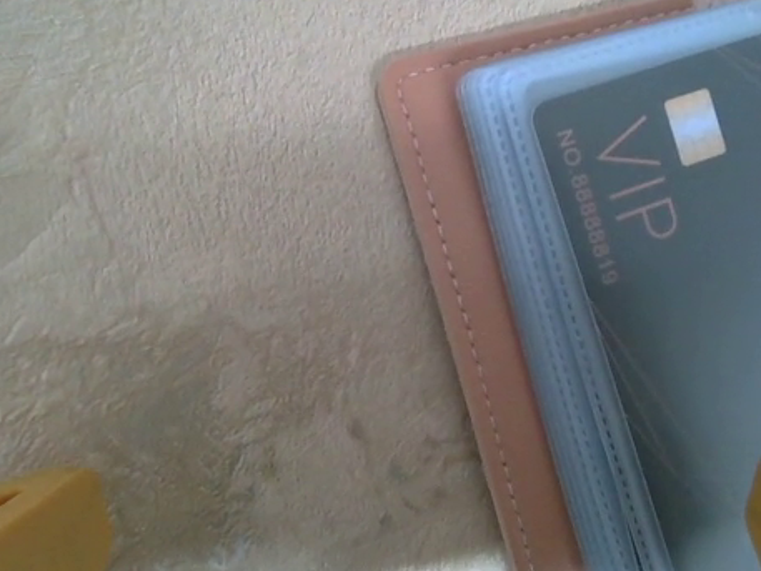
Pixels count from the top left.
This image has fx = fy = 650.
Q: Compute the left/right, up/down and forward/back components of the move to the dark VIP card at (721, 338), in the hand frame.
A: right: 1.9 in, up: 0.5 in and forward: 0.8 in
